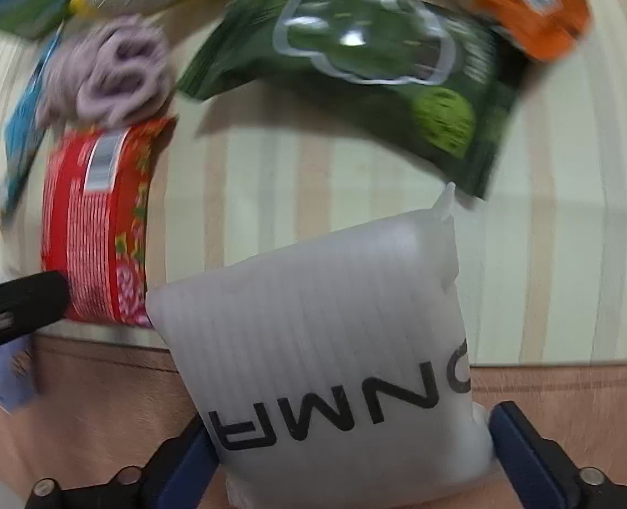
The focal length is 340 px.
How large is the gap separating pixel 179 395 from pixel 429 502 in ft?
0.426

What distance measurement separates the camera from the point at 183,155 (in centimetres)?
14.1

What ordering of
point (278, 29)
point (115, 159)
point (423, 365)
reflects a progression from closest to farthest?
point (423, 365) → point (278, 29) → point (115, 159)

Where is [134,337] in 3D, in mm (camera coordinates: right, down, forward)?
(-90, 37, 150)

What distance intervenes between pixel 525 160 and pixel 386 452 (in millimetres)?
115

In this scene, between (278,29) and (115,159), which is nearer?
(278,29)

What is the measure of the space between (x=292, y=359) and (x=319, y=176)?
0.233 ft

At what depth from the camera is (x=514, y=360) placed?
11.3 centimetres

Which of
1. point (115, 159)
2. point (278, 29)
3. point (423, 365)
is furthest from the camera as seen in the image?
point (115, 159)

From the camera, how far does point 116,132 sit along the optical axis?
0.417 ft

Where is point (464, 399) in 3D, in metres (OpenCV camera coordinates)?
(0.041, 0.039, 0.082)

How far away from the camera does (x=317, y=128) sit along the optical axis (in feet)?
0.418

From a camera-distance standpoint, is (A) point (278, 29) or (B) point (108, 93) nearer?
(A) point (278, 29)

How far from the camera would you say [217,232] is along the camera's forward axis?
0.451 ft

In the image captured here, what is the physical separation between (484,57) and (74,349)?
0.248 meters

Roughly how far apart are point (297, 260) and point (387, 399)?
43 mm

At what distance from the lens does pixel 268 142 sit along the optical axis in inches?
5.19

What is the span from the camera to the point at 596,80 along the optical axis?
3.92 inches

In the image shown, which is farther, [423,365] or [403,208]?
[403,208]

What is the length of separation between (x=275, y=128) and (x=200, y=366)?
0.303 ft

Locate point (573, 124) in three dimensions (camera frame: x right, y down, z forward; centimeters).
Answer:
(10.3, -6.0, 10.4)

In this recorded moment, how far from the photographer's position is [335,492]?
87mm

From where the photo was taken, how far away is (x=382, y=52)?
9.8cm
